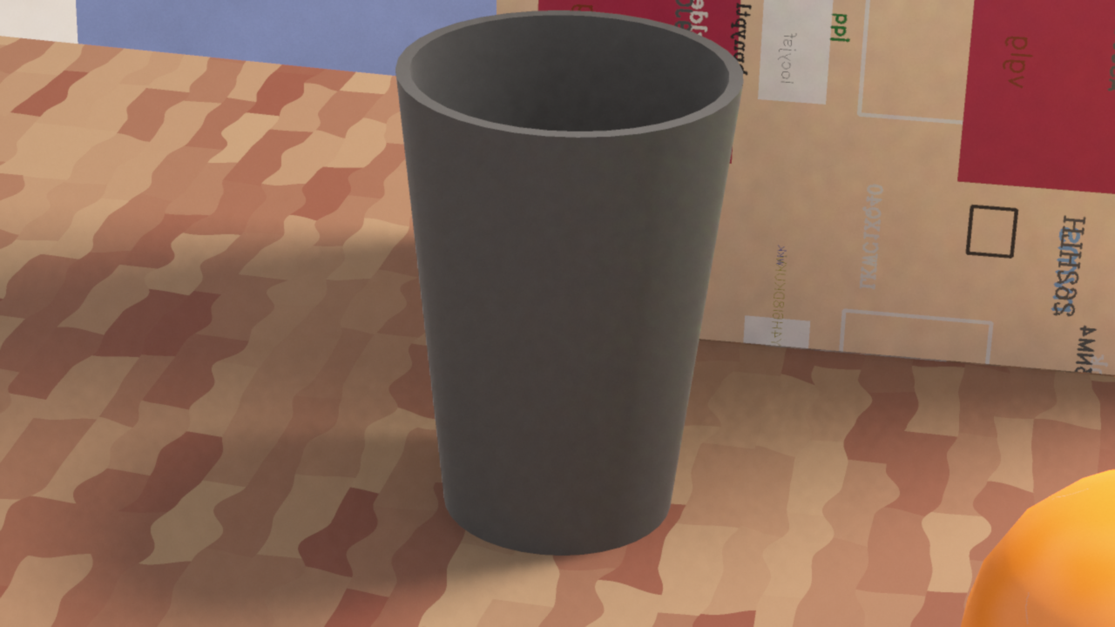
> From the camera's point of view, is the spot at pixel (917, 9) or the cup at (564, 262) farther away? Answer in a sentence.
My answer is the spot at pixel (917, 9).
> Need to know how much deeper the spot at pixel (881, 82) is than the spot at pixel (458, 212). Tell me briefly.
Close to 9.5 cm.
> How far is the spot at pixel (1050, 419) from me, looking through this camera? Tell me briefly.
Somewhere near 68.9 cm.
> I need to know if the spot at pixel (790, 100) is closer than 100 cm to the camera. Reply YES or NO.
YES
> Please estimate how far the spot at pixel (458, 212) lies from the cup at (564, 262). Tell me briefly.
Roughly 2.4 cm in a straight line.
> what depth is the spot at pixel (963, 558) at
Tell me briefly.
62.9 cm, roughly.
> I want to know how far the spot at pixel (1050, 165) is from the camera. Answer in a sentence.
I'd say 68.7 cm.
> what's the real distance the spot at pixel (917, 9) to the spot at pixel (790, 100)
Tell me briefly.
Estimated: 3.8 cm.
